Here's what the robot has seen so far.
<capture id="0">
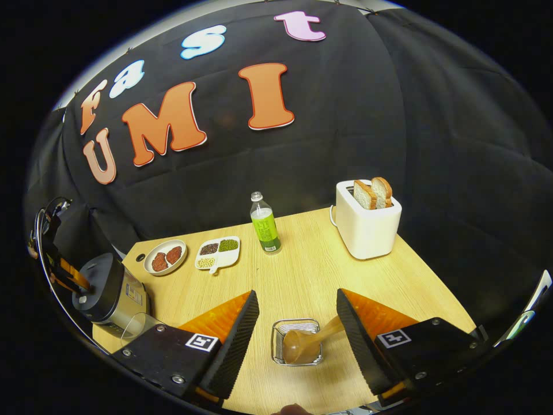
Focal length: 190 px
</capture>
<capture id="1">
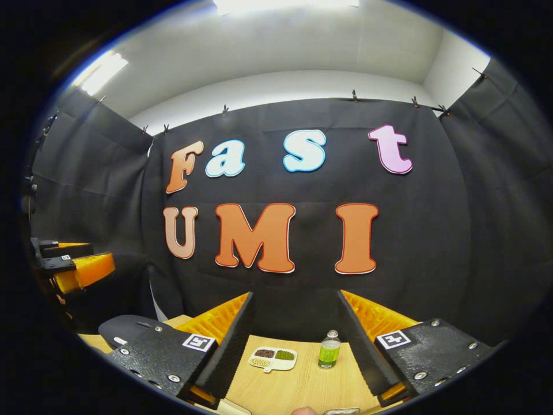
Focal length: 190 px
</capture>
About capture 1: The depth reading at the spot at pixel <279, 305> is 0.674 m.
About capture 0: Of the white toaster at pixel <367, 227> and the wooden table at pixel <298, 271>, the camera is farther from the wooden table.
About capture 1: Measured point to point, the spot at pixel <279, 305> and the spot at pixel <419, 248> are 0.638 m apart.
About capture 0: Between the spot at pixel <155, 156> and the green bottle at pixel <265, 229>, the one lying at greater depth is the spot at pixel <155, 156>.
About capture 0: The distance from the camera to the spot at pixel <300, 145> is 0.651 m.
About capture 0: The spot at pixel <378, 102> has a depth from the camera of 0.558 m.
